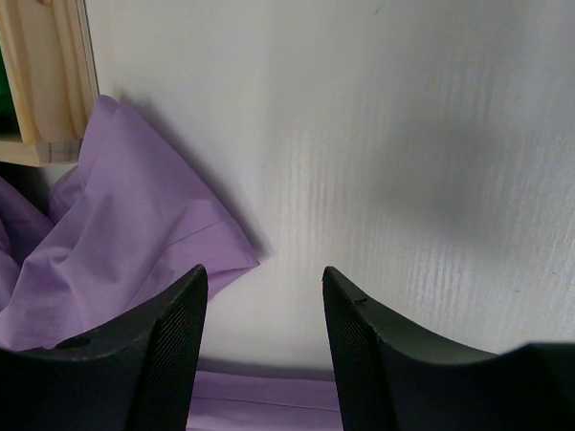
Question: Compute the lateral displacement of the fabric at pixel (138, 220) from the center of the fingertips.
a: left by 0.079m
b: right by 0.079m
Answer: a

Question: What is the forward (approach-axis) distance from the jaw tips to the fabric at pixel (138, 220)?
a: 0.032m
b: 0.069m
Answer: b

